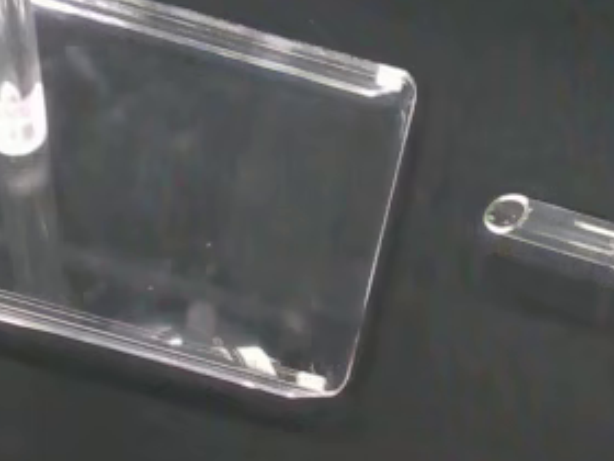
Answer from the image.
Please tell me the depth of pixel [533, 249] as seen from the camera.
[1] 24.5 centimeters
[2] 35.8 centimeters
2
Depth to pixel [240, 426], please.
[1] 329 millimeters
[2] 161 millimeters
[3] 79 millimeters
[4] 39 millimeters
1
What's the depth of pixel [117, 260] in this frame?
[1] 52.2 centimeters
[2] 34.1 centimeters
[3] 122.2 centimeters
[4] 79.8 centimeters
2
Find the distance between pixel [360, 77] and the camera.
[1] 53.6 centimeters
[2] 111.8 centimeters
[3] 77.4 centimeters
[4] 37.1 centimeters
4
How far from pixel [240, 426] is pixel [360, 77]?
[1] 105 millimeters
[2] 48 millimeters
1
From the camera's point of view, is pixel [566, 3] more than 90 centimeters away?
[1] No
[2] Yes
1
